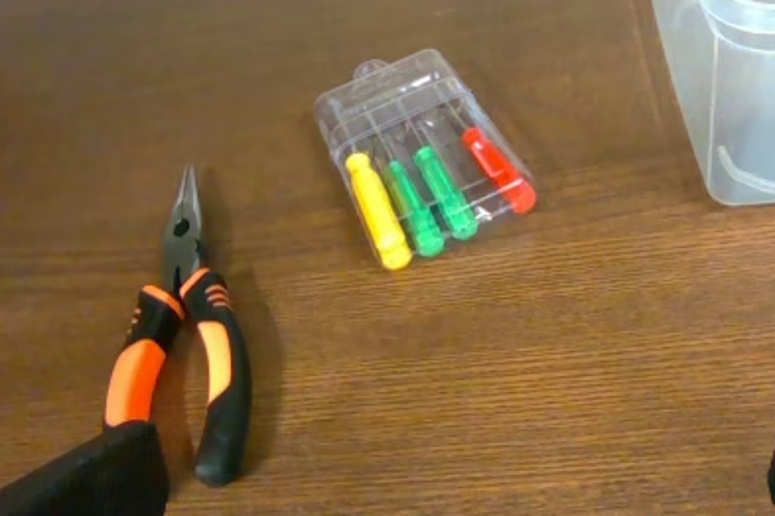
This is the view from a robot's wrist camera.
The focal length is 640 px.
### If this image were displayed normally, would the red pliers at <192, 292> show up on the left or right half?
left

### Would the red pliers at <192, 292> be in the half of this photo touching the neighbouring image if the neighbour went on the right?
no

